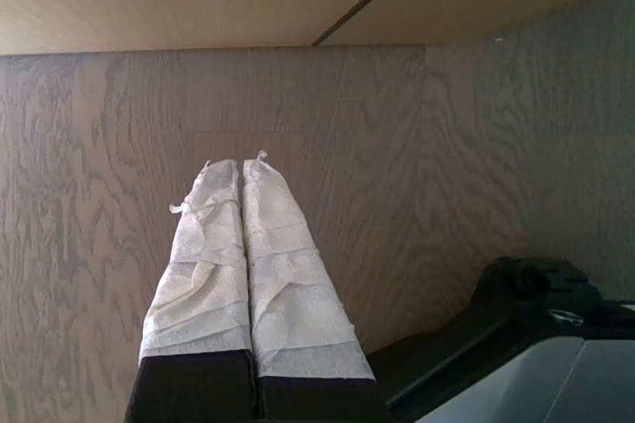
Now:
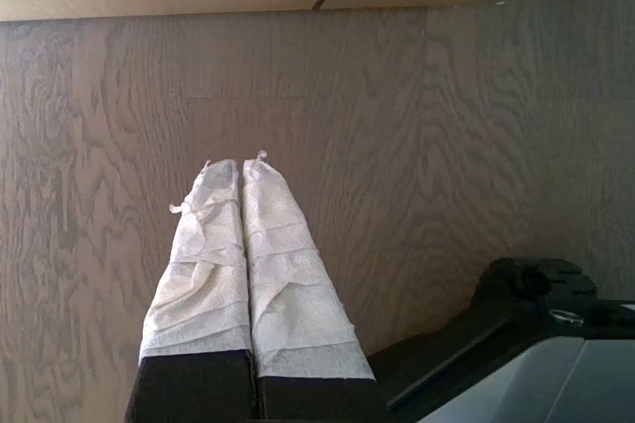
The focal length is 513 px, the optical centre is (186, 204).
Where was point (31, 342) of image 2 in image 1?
[31, 370]
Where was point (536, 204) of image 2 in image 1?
[532, 237]
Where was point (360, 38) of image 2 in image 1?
[359, 73]
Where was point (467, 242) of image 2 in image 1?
[464, 275]
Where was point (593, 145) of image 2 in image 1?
[589, 180]
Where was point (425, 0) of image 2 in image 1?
[423, 38]
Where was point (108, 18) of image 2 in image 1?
[109, 52]
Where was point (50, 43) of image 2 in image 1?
[51, 76]
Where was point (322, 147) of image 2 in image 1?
[320, 181]
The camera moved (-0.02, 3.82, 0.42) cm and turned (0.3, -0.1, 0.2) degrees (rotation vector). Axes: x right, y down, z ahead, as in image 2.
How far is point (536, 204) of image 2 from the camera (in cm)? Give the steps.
Match in image 1: (532, 237)
Lens distortion: small
Without the rotation = (532, 237) rotated by (-0.3, 0.1, -0.2) degrees = (534, 239)
Disparity in y = 239 - 204 = 35 px
Pixels from centre = 239 - 204 = 35 px
Depth = (focal length × move down - pixels from centre × move ahead) / disparity = (513 × 3.82 - 35 × 0.42) / 35 = (1959.66 - 14.7) / 35 = 1944.96 / 35 = 55.6 cm
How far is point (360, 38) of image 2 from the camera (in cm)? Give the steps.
Match in image 1: (359, 73)
Lens distortion: small
Without the rotation = (359, 73) rotated by (-0.3, 0.1, -0.2) degrees = (359, 75)
Disparity in y = 75 - 38 = 37 px
Pixels from centre = 75 - 204 = -129 px
Depth = (focal length × move down - pixels from centre × move ahead) / disparity = (513 × 3.82 - (-129) × 0.42) / 37 = (1959.66 - (-54.18)) / 37 = 2013.84 / 37 = 54.4 cm
